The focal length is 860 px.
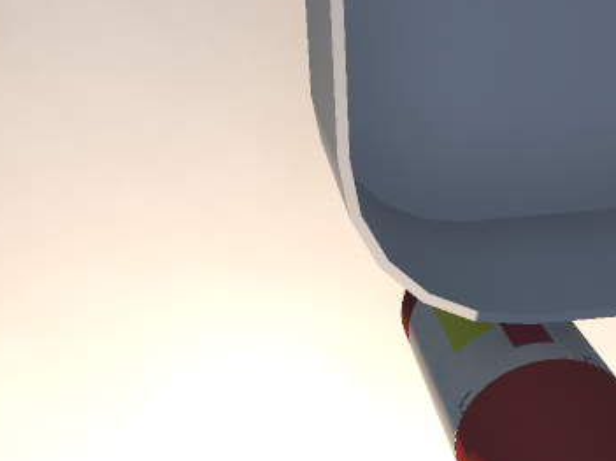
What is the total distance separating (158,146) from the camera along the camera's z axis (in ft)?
0.963

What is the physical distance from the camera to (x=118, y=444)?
33.7 centimetres

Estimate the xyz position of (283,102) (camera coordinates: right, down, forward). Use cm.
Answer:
(-0.8, -4.3, 29.2)

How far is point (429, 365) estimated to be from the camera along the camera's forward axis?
280mm

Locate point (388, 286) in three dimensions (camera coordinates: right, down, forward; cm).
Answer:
(3.0, 2.1, 32.1)

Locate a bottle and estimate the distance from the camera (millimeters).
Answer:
[548, 447], 217 millimeters

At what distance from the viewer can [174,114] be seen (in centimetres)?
29.0

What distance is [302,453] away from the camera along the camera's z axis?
1.136ft

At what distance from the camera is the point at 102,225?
302 millimetres

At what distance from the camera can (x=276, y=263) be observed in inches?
12.35

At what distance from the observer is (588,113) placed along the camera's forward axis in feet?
0.984
